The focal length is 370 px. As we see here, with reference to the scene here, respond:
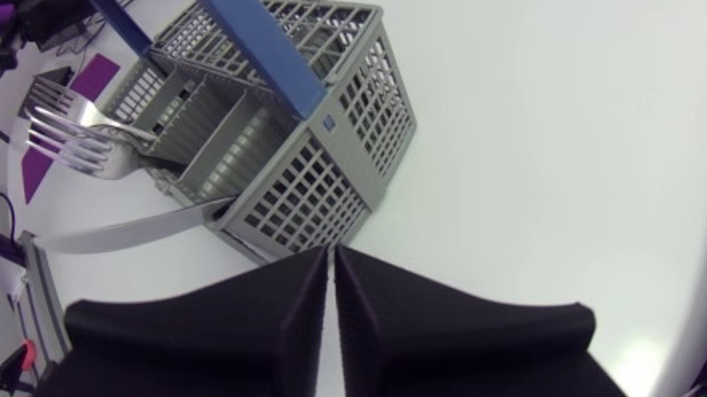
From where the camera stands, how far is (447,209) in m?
0.250

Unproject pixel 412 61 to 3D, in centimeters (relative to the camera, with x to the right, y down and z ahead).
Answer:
(5.6, -12.6, 31.9)

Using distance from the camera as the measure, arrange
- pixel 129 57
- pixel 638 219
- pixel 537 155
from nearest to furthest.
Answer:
pixel 638 219 < pixel 537 155 < pixel 129 57

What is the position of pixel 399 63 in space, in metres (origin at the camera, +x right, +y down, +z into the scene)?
(0.044, -0.126, 0.324)

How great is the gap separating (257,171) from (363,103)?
0.257 ft

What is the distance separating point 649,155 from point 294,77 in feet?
0.834

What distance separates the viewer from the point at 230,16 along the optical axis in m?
0.116

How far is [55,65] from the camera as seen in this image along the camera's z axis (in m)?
0.912

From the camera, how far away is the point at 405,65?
321 millimetres

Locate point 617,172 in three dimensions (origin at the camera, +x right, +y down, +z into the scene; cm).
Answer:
(18.9, -1.2, 21.1)

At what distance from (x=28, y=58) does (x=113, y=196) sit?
59.90 inches

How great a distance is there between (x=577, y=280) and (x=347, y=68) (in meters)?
0.189

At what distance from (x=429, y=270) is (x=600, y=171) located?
142 mm

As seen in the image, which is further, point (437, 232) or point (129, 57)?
point (129, 57)

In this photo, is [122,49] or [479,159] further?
[122,49]

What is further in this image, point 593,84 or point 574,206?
point 593,84

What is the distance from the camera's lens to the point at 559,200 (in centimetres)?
22.2

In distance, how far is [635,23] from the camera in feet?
0.810

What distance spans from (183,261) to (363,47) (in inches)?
9.95

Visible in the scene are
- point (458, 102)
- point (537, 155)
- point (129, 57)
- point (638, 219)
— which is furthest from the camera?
point (129, 57)

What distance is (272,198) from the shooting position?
18.1 cm

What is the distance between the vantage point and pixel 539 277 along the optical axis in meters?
0.208

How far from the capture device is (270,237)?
0.619 feet
